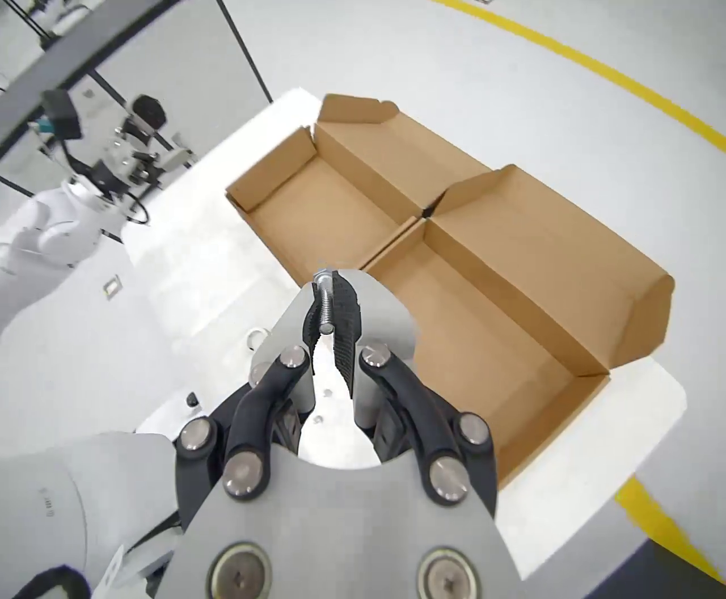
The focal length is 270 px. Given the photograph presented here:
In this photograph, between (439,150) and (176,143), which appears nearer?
(439,150)

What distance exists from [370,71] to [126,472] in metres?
2.094

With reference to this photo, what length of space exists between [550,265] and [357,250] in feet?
1.039

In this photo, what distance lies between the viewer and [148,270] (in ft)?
2.034

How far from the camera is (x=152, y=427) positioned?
2.864ft

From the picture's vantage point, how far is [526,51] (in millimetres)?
1395

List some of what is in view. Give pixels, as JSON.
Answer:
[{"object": "bolt", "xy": [325, 309]}]

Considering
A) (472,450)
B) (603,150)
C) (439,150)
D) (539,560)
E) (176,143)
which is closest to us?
(472,450)

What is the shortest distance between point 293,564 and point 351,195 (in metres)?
0.557

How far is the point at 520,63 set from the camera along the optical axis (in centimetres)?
138.4

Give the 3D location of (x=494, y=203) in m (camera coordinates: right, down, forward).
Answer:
(0.275, -0.164, 0.492)

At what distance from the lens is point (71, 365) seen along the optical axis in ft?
4.791

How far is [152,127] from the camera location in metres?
0.427

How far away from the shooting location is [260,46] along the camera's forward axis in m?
1.940

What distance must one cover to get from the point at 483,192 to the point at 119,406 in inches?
68.64

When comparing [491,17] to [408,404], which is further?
[491,17]

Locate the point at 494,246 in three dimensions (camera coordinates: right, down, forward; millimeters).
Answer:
(220, -67, 397)

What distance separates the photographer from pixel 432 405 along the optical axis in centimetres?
7.3
